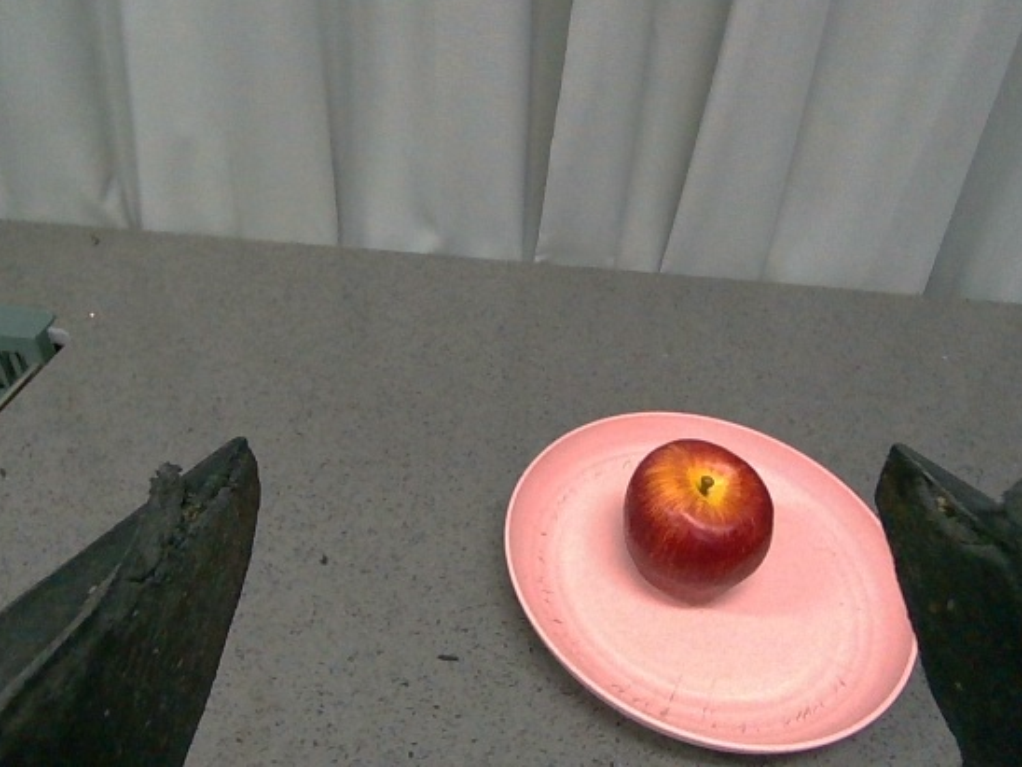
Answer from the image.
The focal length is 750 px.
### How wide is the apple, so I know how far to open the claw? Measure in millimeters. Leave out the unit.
77

